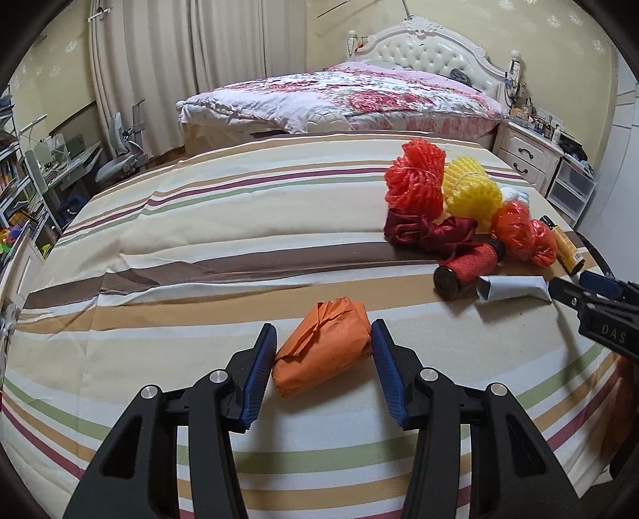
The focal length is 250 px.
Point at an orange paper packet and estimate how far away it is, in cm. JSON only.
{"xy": [331, 339], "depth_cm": 10.7}
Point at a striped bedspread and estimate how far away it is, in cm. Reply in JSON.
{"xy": [167, 276], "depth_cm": 16.4}
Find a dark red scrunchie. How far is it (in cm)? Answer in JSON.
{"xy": [449, 238], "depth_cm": 15.6}
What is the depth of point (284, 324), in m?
0.14
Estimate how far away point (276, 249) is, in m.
0.18
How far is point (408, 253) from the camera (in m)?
0.17
